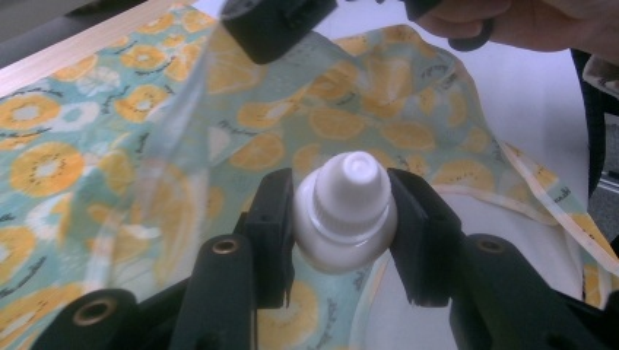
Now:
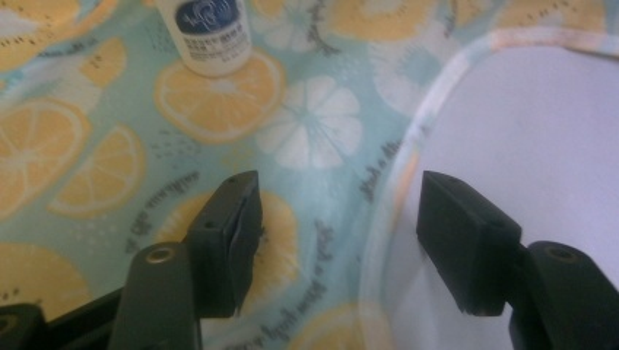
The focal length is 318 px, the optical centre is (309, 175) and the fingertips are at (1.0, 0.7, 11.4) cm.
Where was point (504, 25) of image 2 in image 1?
[436, 183]
